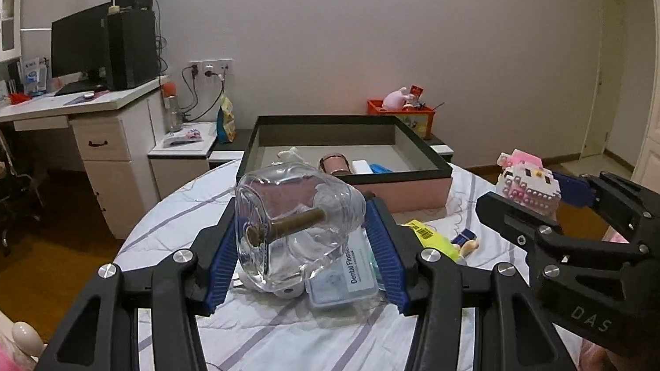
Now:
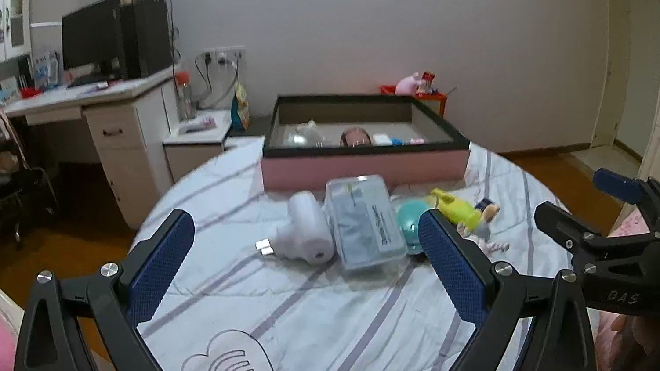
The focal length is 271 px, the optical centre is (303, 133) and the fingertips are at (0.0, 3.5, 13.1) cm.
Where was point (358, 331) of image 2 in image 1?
[325, 368]
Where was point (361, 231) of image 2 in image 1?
[331, 268]
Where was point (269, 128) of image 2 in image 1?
[247, 151]
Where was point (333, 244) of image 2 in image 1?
[302, 280]
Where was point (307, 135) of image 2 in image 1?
[285, 159]
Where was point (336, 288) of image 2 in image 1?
[305, 325]
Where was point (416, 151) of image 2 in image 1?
[396, 180]
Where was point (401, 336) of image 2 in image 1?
out of view
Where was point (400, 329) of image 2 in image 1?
[368, 366]
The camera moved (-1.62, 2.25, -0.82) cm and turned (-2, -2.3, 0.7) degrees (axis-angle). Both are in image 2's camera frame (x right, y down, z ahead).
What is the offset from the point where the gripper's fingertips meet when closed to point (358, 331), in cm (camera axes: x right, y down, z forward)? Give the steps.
Match in image 1: (325, 368)
Lens distortion: too large to triangulate
Estimated depth ≈ 15.5 cm
Right of the camera ≈ 4.0 cm
Down from the camera ≈ 14.4 cm
Offset = (right, down, depth) - fingertips = (4.0, 14.4, 15.5) - (0.0, 3.5, 13.1) = (4.0, 10.9, 2.4) cm
Between the fingers? no
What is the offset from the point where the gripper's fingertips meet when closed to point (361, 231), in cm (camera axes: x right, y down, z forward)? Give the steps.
Match in image 1: (331, 268)
Lens distortion: too large to triangulate
Estimated depth ≈ 21.5 cm
Right of the camera ≈ 4.9 cm
Down from the camera ≈ 8.3 cm
Offset = (right, down, depth) - fingertips = (4.9, 8.3, 21.5) - (0.0, 3.5, 13.1) = (4.9, 4.8, 8.4) cm
Between the fingers? no
